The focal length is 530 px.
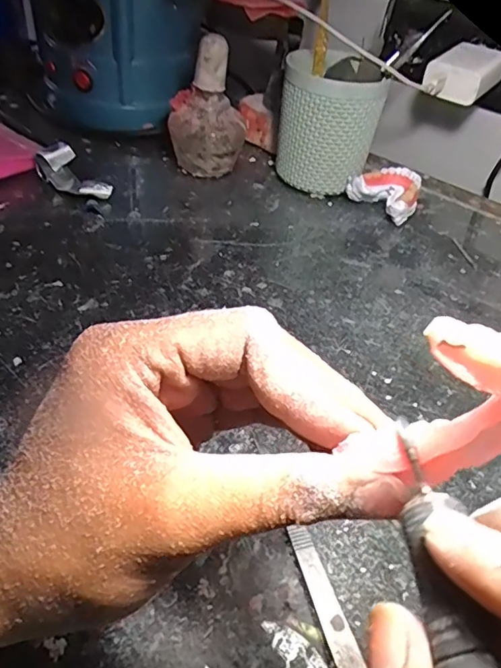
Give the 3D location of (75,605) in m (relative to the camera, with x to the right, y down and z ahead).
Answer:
(-0.048, 0.074, 0.146)

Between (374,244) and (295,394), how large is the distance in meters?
0.348

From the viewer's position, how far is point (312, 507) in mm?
146

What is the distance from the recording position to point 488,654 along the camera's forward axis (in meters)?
0.108

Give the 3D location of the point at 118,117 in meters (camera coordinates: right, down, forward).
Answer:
(-0.134, -0.219, 0.539)

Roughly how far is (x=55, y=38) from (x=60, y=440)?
1.667ft

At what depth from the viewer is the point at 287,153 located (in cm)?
51.3

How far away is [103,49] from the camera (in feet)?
1.659

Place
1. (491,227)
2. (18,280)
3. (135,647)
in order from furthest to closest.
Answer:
(491,227) > (18,280) > (135,647)

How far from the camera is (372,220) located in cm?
50.2

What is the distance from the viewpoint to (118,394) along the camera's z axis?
0.487 feet

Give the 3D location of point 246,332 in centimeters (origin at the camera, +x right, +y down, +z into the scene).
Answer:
(-0.1, 0.0, 15.4)

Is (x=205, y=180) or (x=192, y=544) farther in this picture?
(x=205, y=180)

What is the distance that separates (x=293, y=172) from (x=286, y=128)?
4.1cm

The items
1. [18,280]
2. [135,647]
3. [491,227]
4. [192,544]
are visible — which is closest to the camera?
[192,544]

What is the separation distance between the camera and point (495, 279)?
0.454 metres

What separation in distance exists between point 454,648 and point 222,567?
0.153 m

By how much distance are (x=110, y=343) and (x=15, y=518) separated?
2.22 inches

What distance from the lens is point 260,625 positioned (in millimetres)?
232

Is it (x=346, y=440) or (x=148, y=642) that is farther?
(x=148, y=642)

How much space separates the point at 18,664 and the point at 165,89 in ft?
1.709

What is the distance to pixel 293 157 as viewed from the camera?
509mm

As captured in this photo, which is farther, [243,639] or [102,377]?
[243,639]
